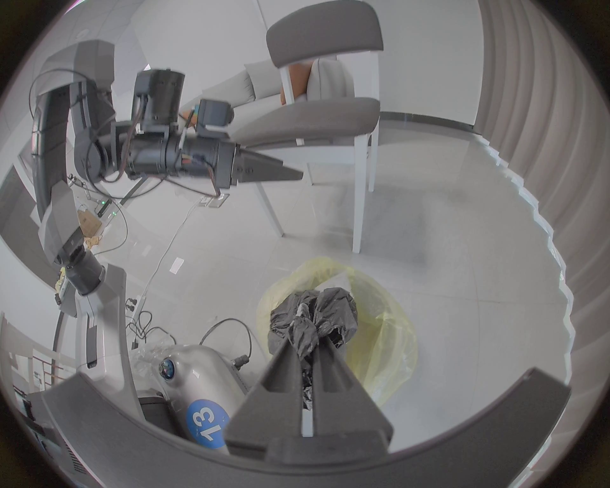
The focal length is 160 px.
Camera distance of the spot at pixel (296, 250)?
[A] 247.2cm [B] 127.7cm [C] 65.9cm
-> C
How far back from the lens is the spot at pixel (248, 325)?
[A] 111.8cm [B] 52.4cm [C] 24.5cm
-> B
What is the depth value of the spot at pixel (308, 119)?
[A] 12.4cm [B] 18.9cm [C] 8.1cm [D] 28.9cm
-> D
